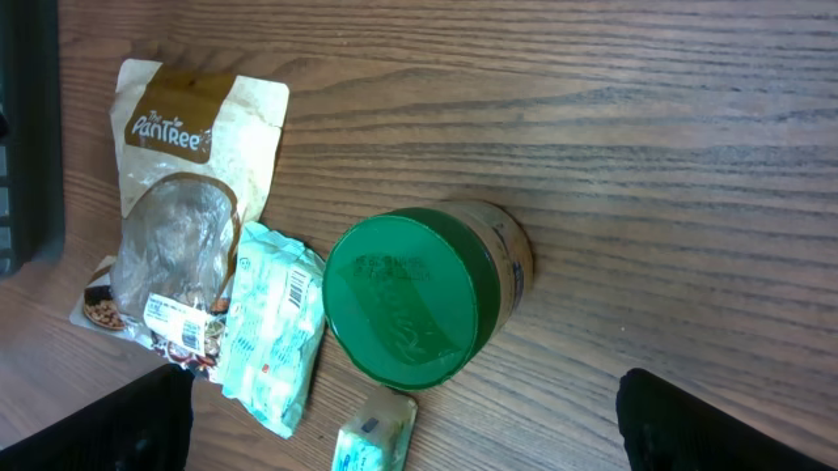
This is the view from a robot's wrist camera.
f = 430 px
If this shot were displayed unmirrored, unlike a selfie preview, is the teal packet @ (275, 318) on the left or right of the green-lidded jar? Left
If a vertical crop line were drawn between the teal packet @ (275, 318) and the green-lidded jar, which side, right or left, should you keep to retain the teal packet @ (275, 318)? Left
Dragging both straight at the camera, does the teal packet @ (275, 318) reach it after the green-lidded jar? Yes
